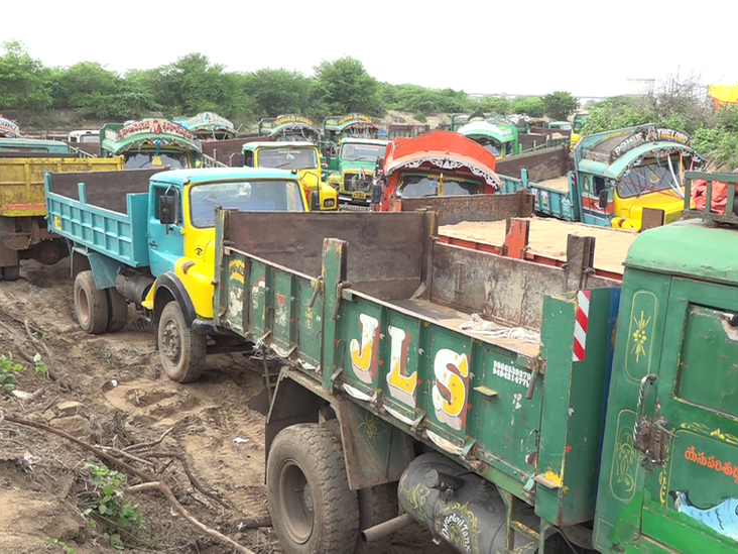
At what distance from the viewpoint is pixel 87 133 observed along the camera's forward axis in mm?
25913

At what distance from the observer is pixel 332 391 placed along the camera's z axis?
4.75m

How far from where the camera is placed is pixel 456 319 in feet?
20.0

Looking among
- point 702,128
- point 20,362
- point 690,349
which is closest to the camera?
point 690,349

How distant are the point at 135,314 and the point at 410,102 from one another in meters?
63.7

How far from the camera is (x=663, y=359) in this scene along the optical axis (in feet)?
9.40

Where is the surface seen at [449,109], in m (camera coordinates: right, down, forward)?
(7.66, -15.98, 72.85)

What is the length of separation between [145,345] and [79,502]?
5.39 meters

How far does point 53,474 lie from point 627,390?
3.62 metres

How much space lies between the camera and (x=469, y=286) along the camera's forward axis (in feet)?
20.8

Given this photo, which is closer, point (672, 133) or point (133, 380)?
point (133, 380)

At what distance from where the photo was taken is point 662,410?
2864 millimetres

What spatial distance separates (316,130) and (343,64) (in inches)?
1527

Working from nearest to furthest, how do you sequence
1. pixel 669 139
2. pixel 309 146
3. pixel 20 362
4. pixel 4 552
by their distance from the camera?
pixel 4 552
pixel 20 362
pixel 669 139
pixel 309 146

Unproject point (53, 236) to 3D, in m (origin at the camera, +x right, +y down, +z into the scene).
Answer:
(-5.12, -0.66, 12.48)

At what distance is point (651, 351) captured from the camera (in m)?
2.91

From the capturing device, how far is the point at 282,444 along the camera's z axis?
200 inches

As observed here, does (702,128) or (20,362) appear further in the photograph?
(702,128)

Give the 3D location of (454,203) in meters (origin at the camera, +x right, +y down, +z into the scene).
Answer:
(0.91, -0.78, 8.11)

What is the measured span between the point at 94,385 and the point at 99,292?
219 cm

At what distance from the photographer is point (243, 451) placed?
687 cm

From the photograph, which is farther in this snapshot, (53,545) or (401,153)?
(401,153)

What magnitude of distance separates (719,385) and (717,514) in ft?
1.51
